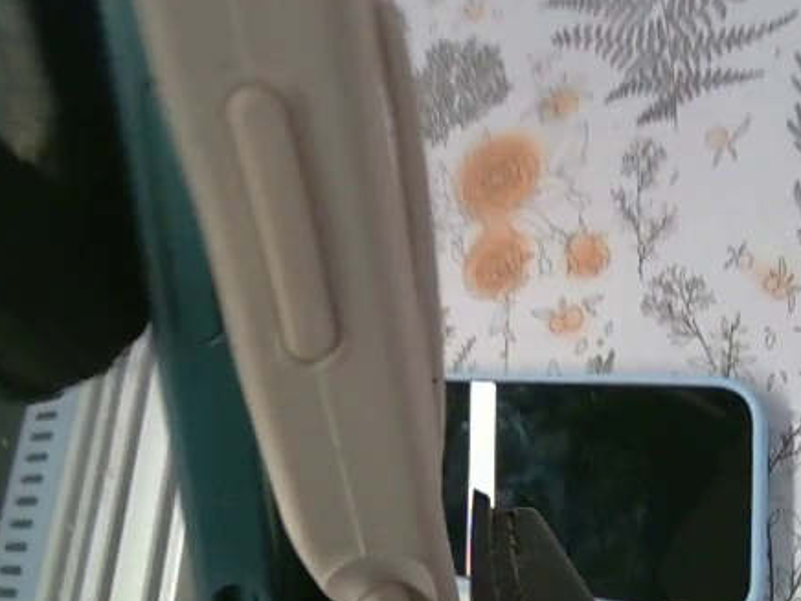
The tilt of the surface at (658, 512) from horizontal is 2°.
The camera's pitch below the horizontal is 53°.
